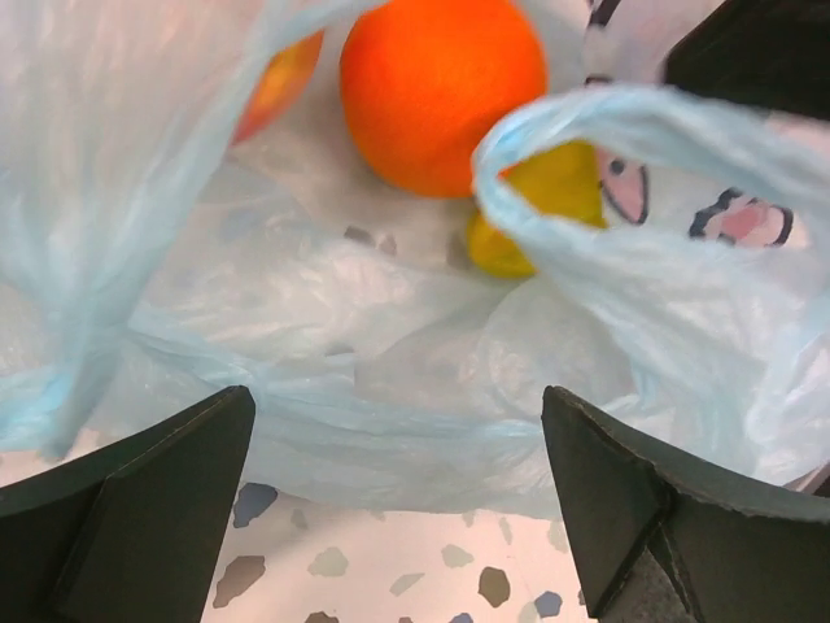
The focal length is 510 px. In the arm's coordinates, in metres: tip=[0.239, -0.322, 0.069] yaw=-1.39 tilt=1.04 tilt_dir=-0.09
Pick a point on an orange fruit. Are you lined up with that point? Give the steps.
Orange fruit: at (441, 78)
Going straight down, the gripper lands at: (346, 396)
Error right in the picture ≈ 0.012 m
Error up in the picture ≈ 0.100 m
Picture right, in the arm's axes = (cos(yaw), sin(yaw)) = (cos(-1.39), sin(-1.39)) = (0.180, -0.984)
Picture up, in the arm's axes = (-sin(yaw), cos(yaw)) = (0.984, 0.180)
Move = error right · picture right + error up · picture up = 0.012 · (0.180, -0.984) + 0.100 · (0.984, 0.180) = (0.101, 0.006) m
New position = tip + move = (0.239, -0.322) + (0.101, 0.006) = (0.340, -0.316) m
Length of the move = √(0.101² + 0.006²) = 0.101 m
Lined up (within 0.02 m)? 0.101 ≥ 0.02, so no
